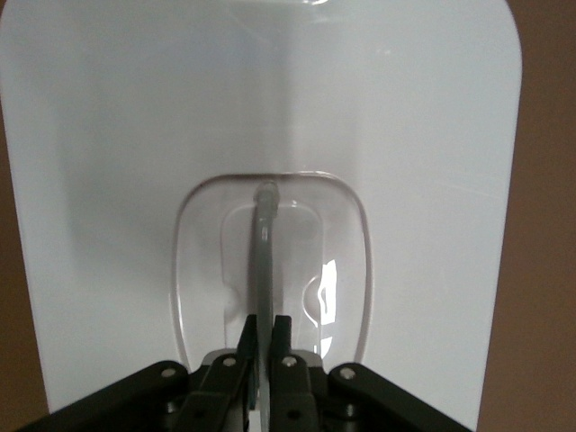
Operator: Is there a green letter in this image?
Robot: No
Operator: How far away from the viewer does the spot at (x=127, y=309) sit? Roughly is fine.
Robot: The distance between the lens and the spot at (x=127, y=309) is 19 centimeters.
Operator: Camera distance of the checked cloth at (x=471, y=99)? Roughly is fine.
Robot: I don't see any checked cloth in this image.
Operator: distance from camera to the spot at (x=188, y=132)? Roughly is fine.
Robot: The camera sees the spot at (x=188, y=132) at a depth of 17 centimeters.
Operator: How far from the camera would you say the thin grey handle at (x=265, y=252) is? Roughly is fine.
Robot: Along the camera's viewing axis, the thin grey handle at (x=265, y=252) is 17 centimeters out.
